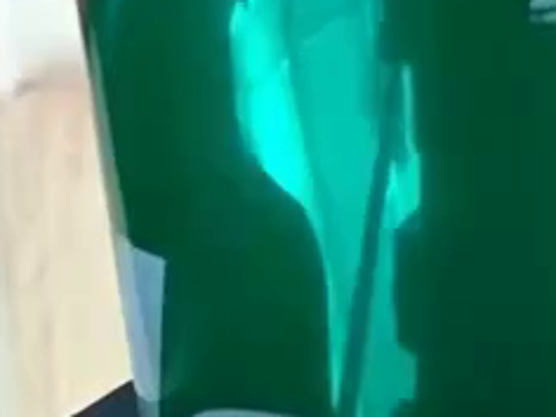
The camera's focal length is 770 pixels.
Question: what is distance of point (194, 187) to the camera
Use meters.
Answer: About 0.059m.

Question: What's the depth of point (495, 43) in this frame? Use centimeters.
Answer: About 4.9cm.

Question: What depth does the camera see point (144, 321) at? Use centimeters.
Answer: About 6.6cm.

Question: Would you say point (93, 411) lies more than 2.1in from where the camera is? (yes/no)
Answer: Yes.

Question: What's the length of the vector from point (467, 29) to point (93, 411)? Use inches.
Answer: About 2.2in.

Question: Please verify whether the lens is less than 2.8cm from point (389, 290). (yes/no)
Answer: No.

